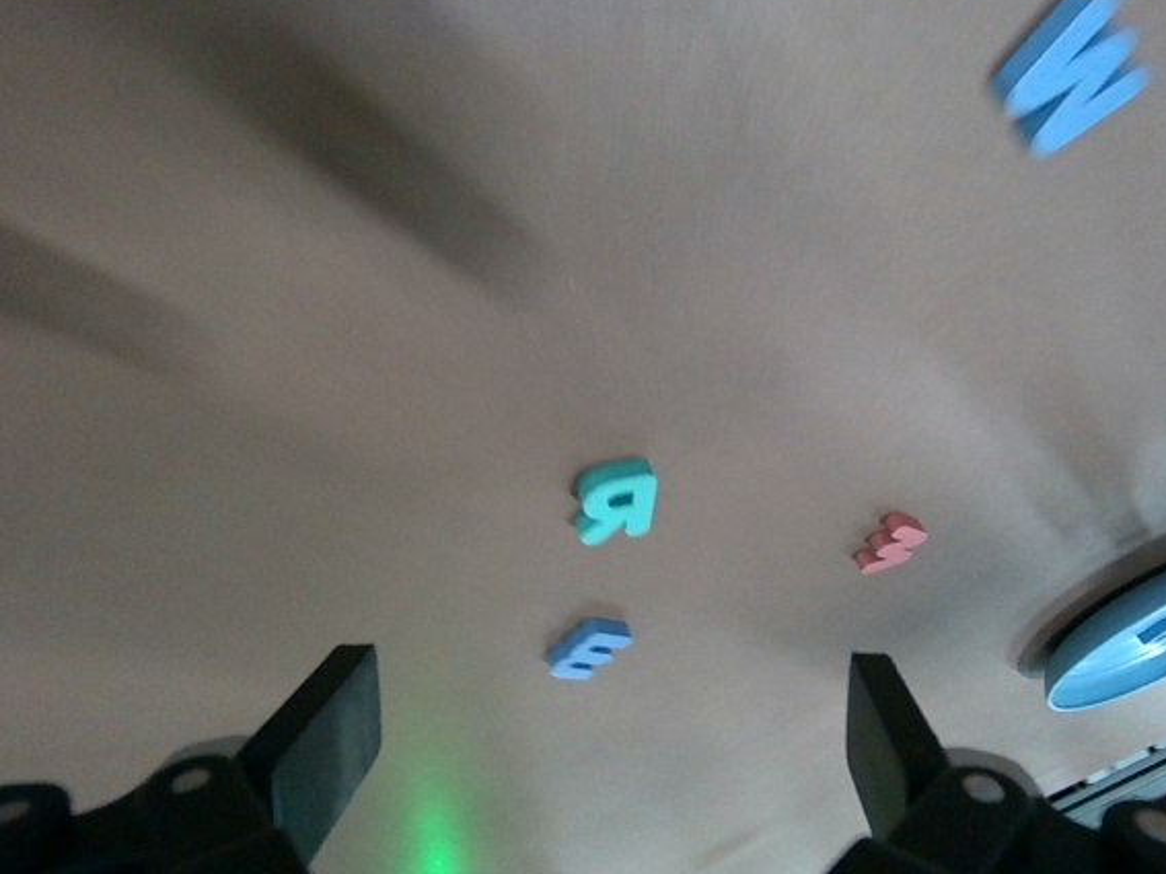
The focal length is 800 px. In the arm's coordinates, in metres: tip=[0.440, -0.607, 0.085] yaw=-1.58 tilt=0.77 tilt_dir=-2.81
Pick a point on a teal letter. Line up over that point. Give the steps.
Teal letter: at (620, 492)
Where the gripper would land: (523, 375)
Error right in the picture: about 0.025 m
Error up in the picture: about -0.062 m
Picture right, in the arm's axes = (cos(yaw), sin(yaw)) = (cos(-1.58), sin(-1.58)) = (-0.009, -1.000)
Picture up, in the arm's axes = (-sin(yaw), cos(yaw)) = (1.000, -0.009)
Move = error right * picture right + error up * picture up = 0.025 * (-0.009, -1.000) + (-0.062) * (1.000, -0.009) = (-0.062, -0.024) m
New position = tip + move = (0.440, -0.607) + (-0.062, -0.024) = (0.378, -0.631) m
Length of the move = sqrt((-0.062)^2 + (-0.024)^2) = 0.066 m
Already lined up (within 0.02 m)? 0.066 >= 0.02, so no
